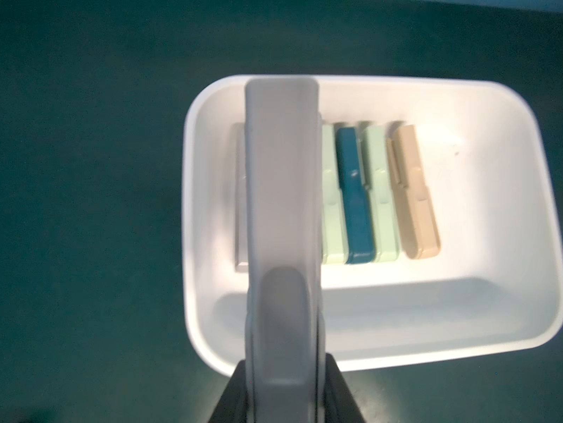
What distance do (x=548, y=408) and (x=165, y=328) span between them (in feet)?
1.492

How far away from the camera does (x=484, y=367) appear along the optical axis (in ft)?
0.893

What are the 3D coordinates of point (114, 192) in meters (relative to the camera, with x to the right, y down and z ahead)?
(-0.183, -0.019, 0.261)

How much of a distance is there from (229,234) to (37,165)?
22.4 centimetres

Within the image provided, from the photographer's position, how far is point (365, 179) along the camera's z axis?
0.842 ft

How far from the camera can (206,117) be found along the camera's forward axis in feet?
0.712

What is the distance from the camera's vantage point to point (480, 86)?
0.246 m

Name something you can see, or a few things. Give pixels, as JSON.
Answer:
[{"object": "grey pliers", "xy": [282, 205]}]

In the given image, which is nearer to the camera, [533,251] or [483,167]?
[533,251]

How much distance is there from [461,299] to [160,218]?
1.175 ft

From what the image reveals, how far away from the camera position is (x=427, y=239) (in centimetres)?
25.3

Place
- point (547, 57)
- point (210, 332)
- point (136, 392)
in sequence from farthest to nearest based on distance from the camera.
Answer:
1. point (547, 57)
2. point (136, 392)
3. point (210, 332)

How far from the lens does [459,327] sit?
24.4cm

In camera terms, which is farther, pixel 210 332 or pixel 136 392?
pixel 136 392

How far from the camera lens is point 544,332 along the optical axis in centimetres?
21.4

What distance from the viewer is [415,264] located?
0.278 m

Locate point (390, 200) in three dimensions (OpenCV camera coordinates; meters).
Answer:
(0.115, -0.010, 0.251)

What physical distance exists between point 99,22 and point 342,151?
0.322m
